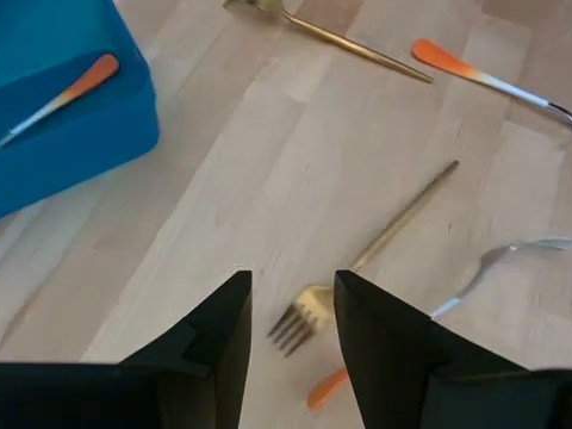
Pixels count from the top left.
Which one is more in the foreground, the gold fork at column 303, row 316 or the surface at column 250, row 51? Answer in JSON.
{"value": "gold fork at column 303, row 316"}

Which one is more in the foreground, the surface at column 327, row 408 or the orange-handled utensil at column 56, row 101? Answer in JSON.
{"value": "surface at column 327, row 408"}

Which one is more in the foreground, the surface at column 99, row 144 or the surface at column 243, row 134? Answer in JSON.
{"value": "surface at column 99, row 144"}

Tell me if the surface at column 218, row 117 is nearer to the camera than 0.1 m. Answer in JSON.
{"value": false}

